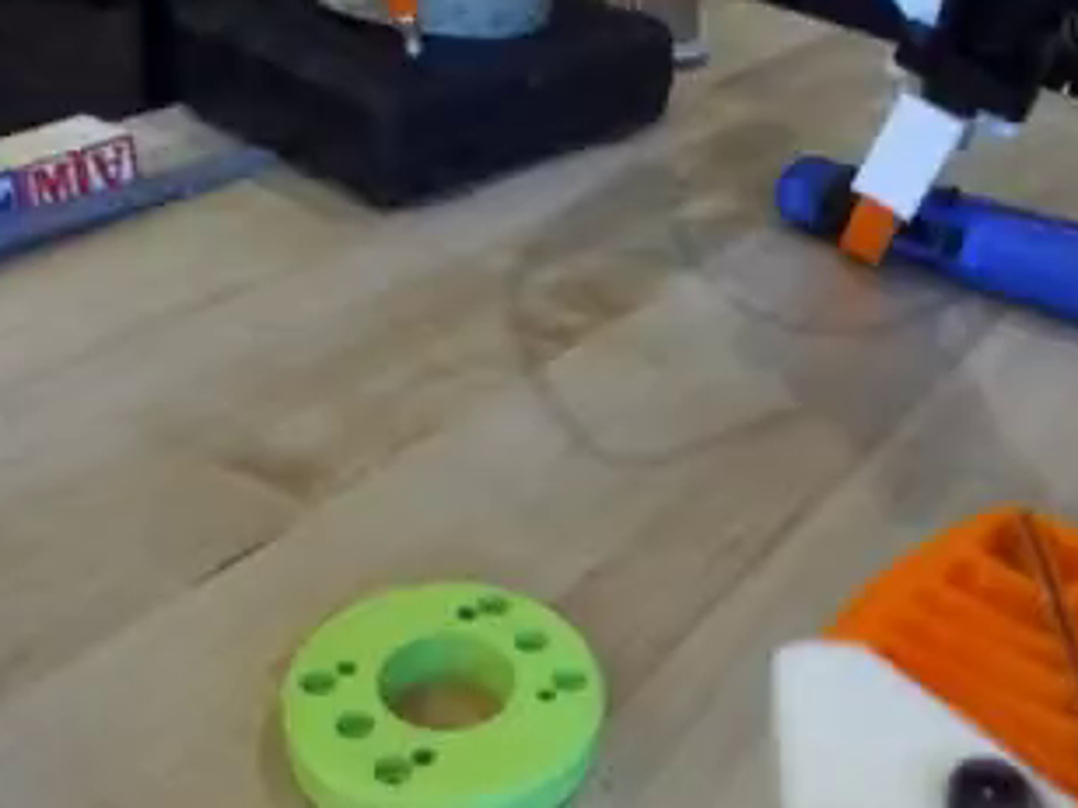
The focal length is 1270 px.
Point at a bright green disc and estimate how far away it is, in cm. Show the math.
Pixel: (439, 687)
Edge pixels: (285, 717), (600, 717)
Size in the image = 600 - 285 = 315 px
Physical size ≈ 8.4 cm
Distance from the camera = focal length × physical size / size in the image = 1270 × 8.4 / 315 = 33.9 cm
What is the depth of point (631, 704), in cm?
38.7
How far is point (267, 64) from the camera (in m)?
0.630
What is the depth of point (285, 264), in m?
0.577
